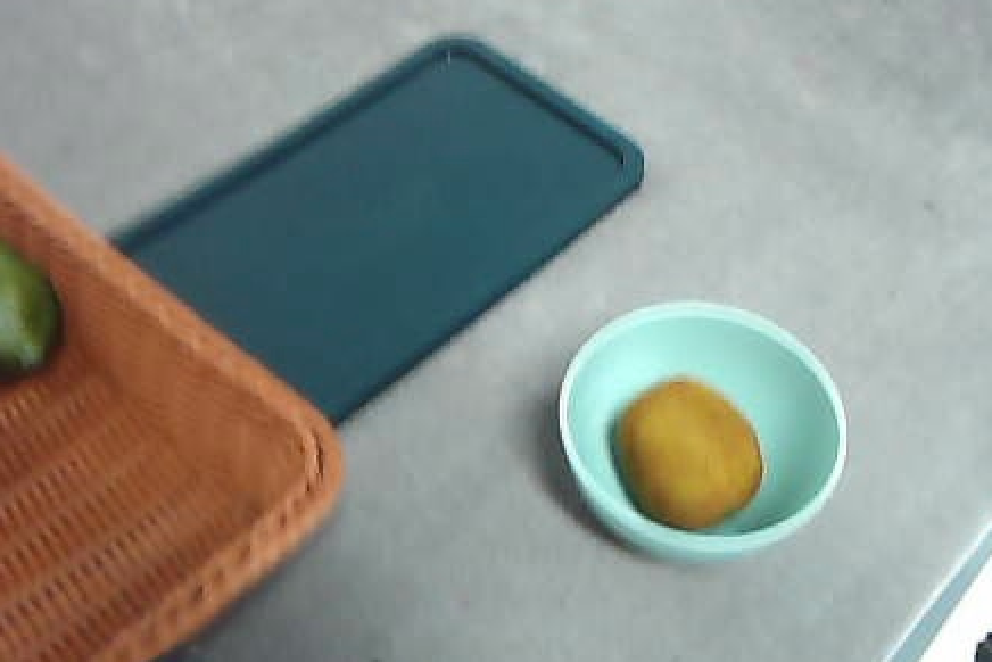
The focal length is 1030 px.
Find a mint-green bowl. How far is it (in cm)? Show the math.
Pixel: (726, 349)
Edges: (560, 432), (845, 432)
Size in the image = 845 − 560 = 285 px
Real size ≈ 12.0 cm
Depth = focal length × real size ÷ size in the image = 1030 × 12.0 ÷ 285 = 43.4 cm
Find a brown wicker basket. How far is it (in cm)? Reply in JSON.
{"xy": [139, 476], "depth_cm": 44.6}
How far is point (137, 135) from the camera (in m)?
0.571
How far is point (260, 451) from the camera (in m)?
0.420
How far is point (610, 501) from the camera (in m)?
0.420
